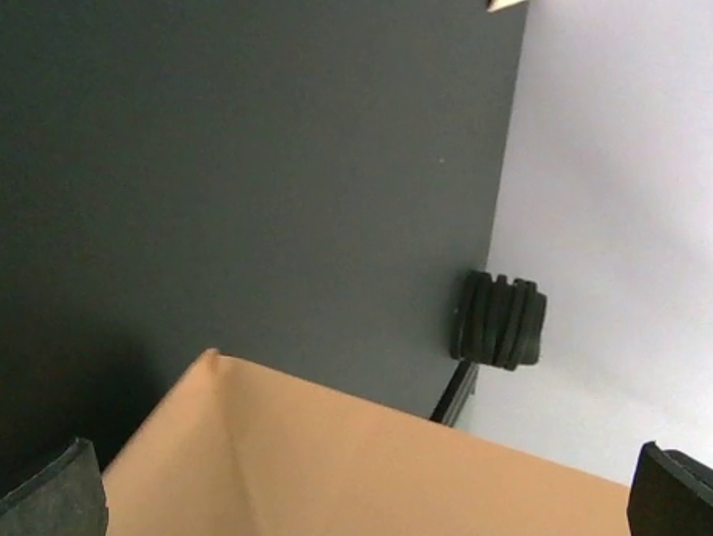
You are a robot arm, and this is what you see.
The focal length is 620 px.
1. Am I right that the spot at pixel x=584, y=341 is closer to the camera than the spot at pixel x=391, y=506, or not?
No
2. the depth at the spot at pixel x=398, y=361? Answer in a sentence.
In this image, the depth of the spot at pixel x=398, y=361 is roughly 41.9 centimeters.
3. When you look at this picture and think about how far things are from the camera, which would you say is nearer, the spot at pixel x=103, y=142 or the spot at pixel x=559, y=123? Answer in a sentence.
From the camera's viewpoint, the closer of the spot at pixel x=103, y=142 and the spot at pixel x=559, y=123 is the spot at pixel x=103, y=142.
4. How far from the camera would you say the spot at pixel x=55, y=219 is? Answer in a sentence.
The distance from the camera to the spot at pixel x=55, y=219 is 13.2 centimeters.
5. From the viewpoint of this shot, is the spot at pixel x=49, y=284 under 30 centimeters away?
Yes
6. What's the length of the vector from the spot at pixel x=49, y=284 to the spot at pixel x=559, y=123? Answer in a sentence.
distance from the spot at pixel x=49, y=284 to the spot at pixel x=559, y=123 is roughly 58.4 centimeters
